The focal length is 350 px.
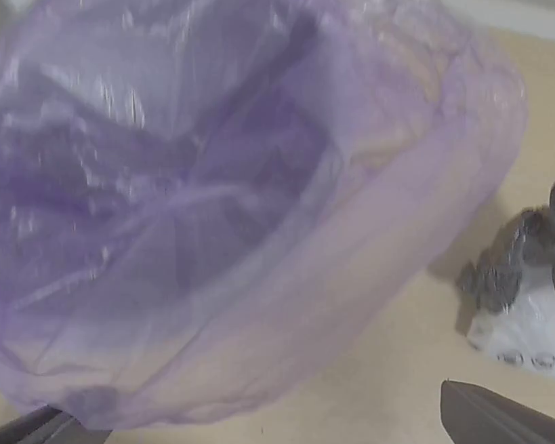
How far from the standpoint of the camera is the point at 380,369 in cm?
31.8

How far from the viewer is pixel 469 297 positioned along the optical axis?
330mm

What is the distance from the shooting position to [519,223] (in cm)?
25.2

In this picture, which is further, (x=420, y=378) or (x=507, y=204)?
(x=507, y=204)

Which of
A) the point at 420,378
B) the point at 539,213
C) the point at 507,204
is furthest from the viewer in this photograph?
the point at 507,204

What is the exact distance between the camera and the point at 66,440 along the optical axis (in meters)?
0.064

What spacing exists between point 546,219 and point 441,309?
13.9 centimetres

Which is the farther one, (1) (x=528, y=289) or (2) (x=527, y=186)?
(2) (x=527, y=186)

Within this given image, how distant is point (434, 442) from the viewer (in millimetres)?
286

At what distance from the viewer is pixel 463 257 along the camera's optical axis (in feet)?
1.130

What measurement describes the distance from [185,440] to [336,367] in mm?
168

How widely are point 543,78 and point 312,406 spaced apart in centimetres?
52.6

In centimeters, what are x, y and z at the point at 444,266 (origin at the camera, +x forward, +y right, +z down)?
(34.4, 17.3, 4.7)

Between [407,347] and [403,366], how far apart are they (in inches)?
0.74

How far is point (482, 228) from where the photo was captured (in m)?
0.353

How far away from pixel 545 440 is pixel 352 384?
288 millimetres

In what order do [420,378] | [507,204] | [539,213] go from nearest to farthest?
[539,213], [420,378], [507,204]

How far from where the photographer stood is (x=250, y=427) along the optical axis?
1.022 ft

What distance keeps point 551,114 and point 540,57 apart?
111 mm

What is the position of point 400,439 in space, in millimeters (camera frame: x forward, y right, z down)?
(291, 117, 205)

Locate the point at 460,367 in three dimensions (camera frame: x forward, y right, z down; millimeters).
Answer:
(307, 179, 142)

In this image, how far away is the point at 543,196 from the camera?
1.166 feet
